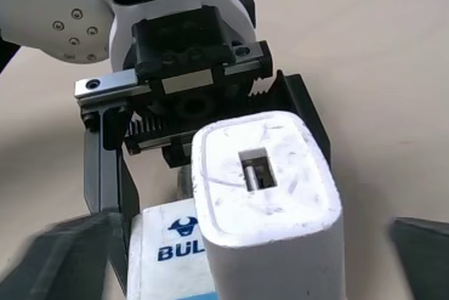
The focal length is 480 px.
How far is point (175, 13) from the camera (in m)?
0.190
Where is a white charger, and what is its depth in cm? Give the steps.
Location: (263, 186)
Opposite edges: (211, 272), (343, 245)
Span in the image = sqrt((343 - 211)^2 + (272 - 245)^2) = 135 px
Actual span ≈ 2.4 cm
Depth = focal length * actual span / span in the image = 480 * 2.4 / 135 = 8.5 cm
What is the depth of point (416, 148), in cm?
22.4
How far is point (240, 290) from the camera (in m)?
0.087
